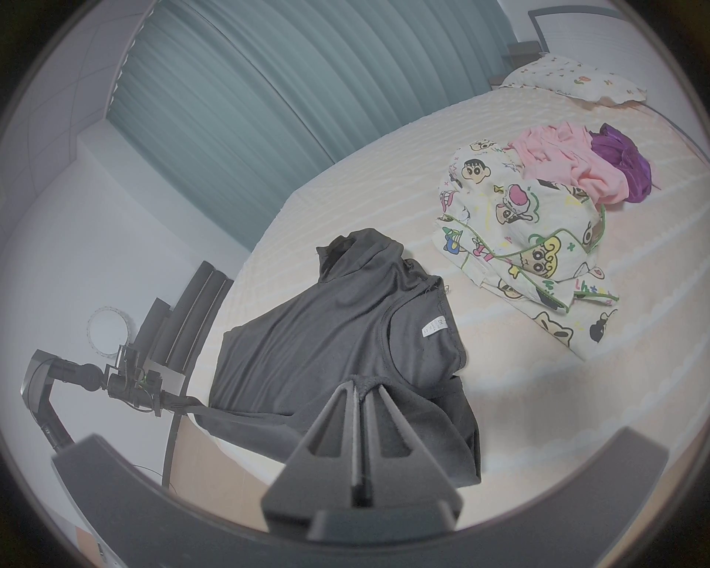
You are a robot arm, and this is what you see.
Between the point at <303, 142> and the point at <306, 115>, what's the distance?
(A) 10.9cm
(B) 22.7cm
(B) 22.7cm
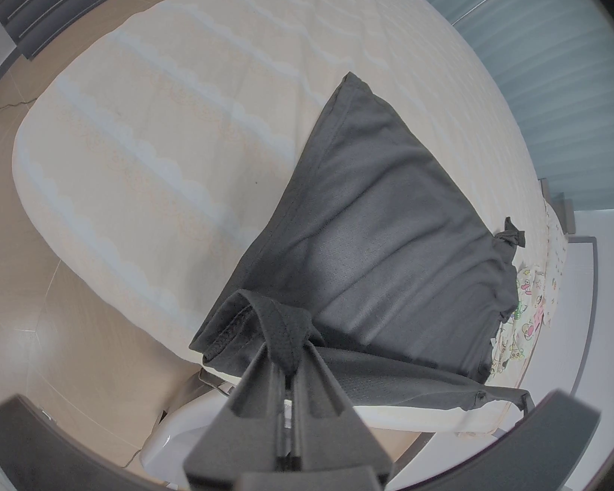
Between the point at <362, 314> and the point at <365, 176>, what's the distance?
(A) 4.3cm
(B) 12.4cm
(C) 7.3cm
(B) 12.4cm
